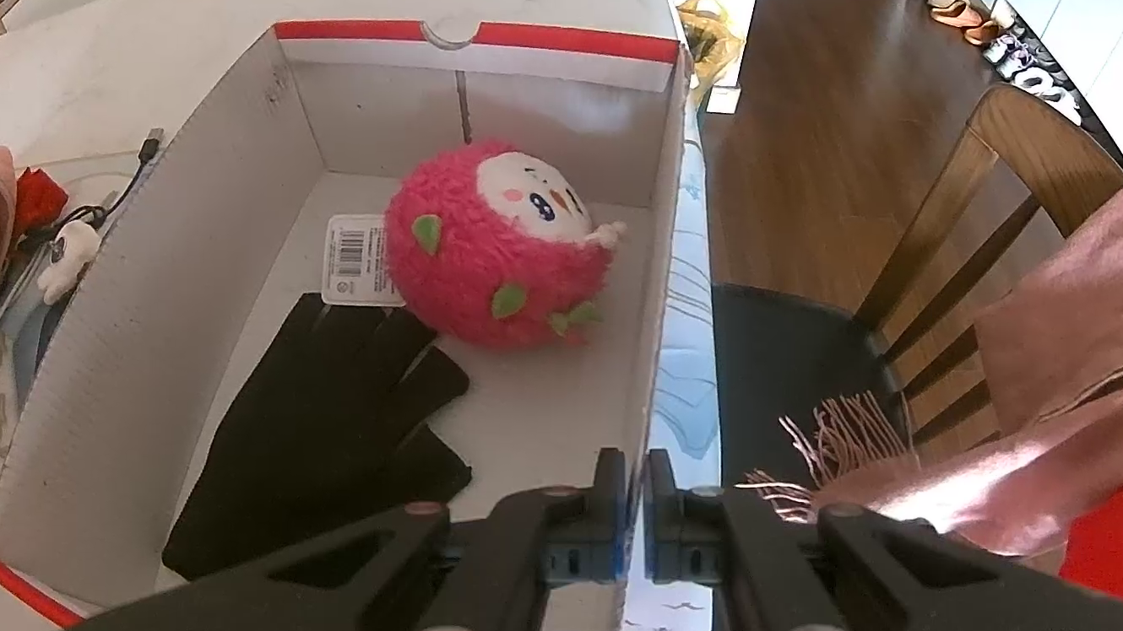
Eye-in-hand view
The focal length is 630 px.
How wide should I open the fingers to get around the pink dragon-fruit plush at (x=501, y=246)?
95 millimetres
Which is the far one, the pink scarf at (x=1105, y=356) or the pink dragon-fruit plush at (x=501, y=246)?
the pink scarf
